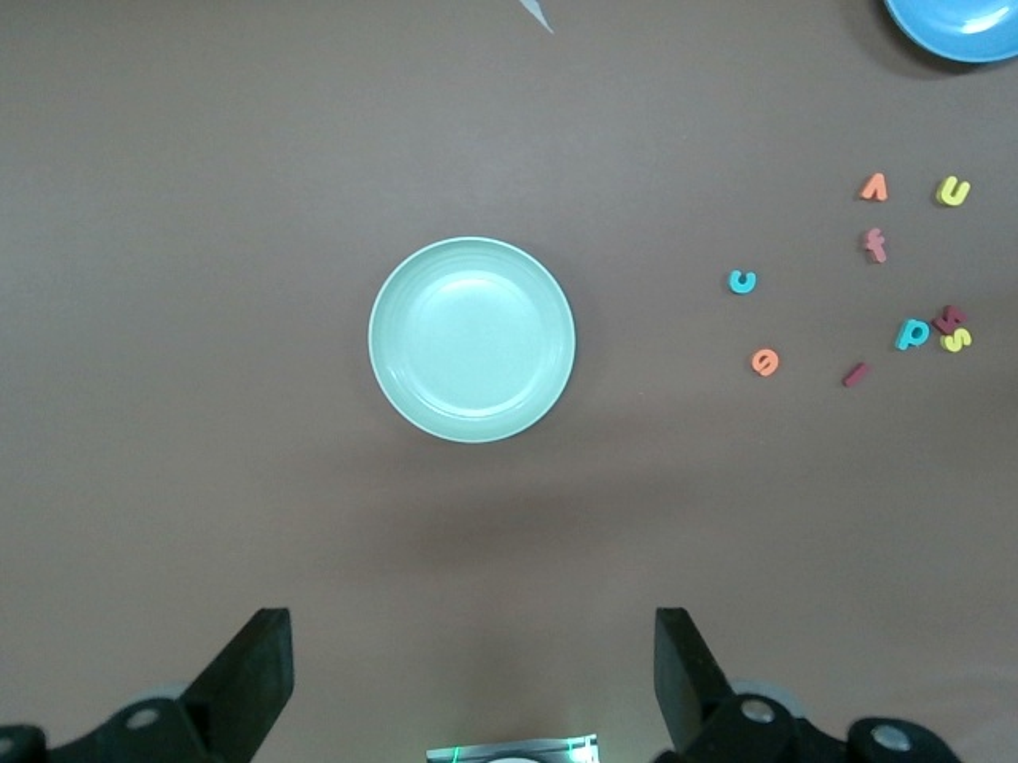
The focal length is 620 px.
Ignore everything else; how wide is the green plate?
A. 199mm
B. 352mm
A. 199mm
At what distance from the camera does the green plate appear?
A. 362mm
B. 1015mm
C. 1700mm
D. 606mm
D. 606mm
